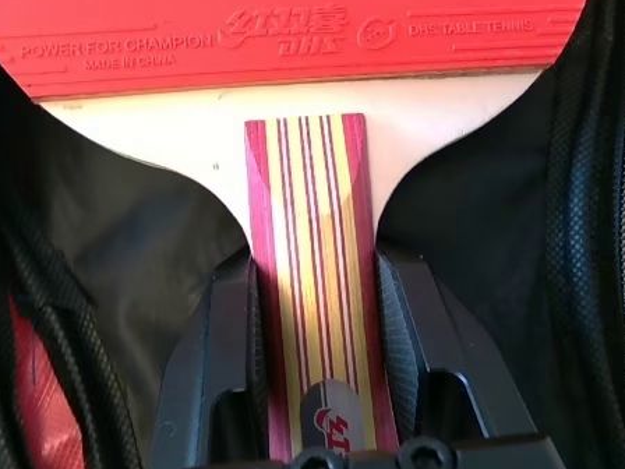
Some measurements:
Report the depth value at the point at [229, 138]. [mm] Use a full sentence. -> Measured from the camera, the point at [229, 138] is 112 mm away.
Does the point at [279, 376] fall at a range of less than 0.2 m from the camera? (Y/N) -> Y
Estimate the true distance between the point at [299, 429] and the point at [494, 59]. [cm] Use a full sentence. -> The actual distance between the point at [299, 429] and the point at [494, 59] is close to 8.5 cm.
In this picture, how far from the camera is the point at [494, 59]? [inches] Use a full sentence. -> The point at [494, 59] sits 4.4 in from the camera.
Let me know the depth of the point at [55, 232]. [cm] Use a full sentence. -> Along the camera's viewing axis, the point at [55, 232] is 13.6 cm out.
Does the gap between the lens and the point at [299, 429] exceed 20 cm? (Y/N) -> N
